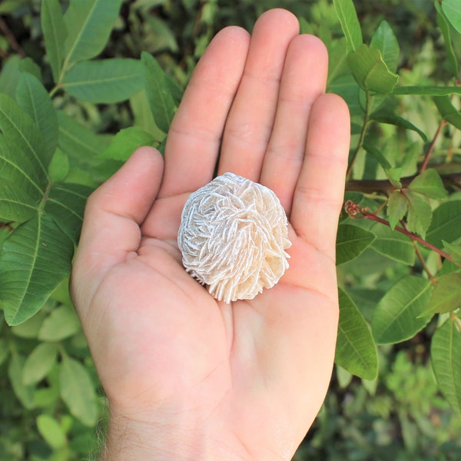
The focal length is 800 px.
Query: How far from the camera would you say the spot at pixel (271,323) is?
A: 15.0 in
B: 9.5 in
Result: A
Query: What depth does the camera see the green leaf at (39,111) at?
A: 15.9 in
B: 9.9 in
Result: A
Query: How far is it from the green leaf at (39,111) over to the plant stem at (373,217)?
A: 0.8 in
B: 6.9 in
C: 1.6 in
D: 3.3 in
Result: B
